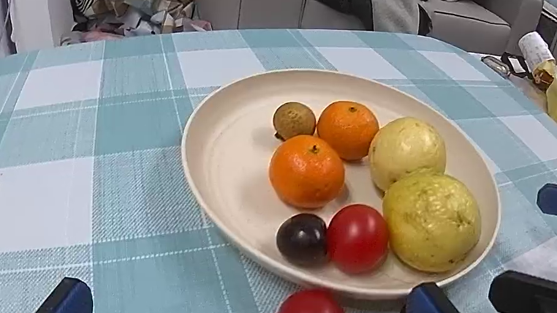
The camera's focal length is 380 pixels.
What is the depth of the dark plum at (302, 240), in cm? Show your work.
True size ≈ 2.3 cm
Opposite edges: (276, 240), (326, 240)
Apparent size = 326 − 276 = 50 px
Distance = focal length × true size ÷ apparent size = 380 × 2.3 ÷ 50 = 17.5 cm
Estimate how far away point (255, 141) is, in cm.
24.7
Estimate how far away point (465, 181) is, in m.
0.23
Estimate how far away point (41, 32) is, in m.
0.92
